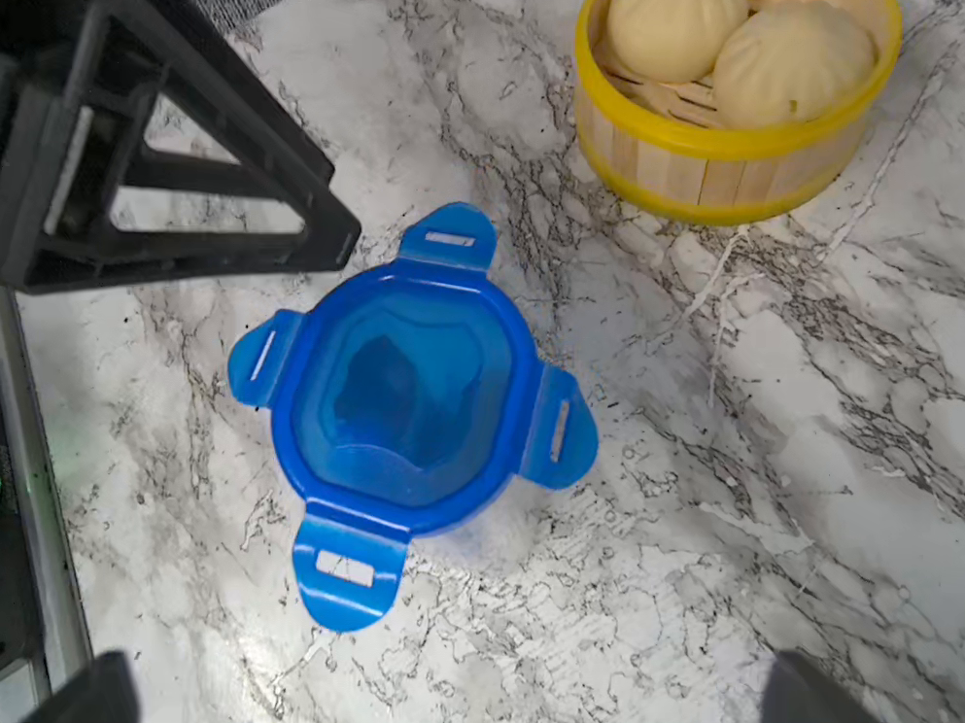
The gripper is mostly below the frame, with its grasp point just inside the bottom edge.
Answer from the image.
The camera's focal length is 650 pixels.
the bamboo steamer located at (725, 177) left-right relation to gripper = right
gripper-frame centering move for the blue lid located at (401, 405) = left 17 millimeters, down 24 millimeters
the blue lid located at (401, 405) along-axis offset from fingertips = 108 millimeters
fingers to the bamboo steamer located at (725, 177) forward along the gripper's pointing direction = 271 millimeters
